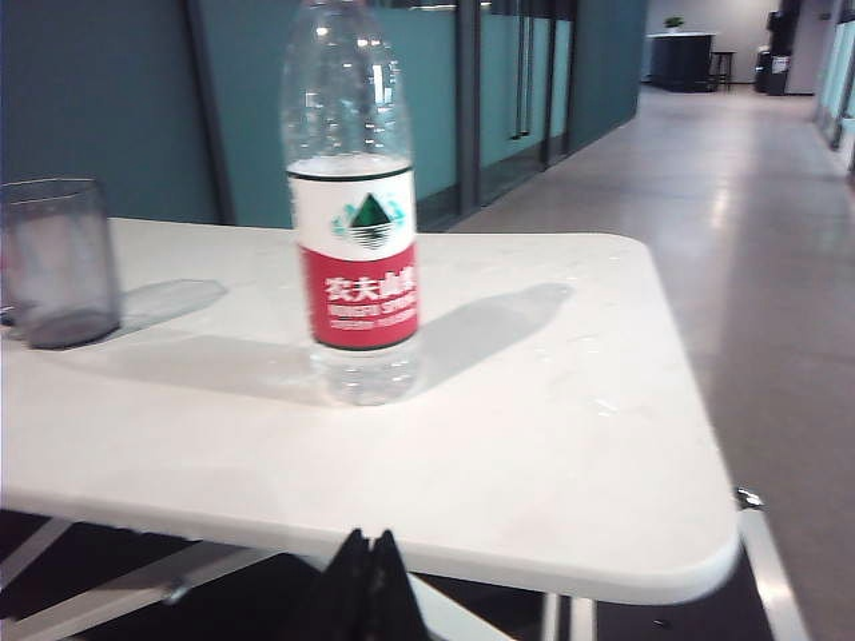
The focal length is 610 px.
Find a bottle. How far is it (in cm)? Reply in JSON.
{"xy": [345, 123], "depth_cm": 27.9}
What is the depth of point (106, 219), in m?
0.421
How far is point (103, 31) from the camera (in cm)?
156.4
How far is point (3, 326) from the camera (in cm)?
45.2
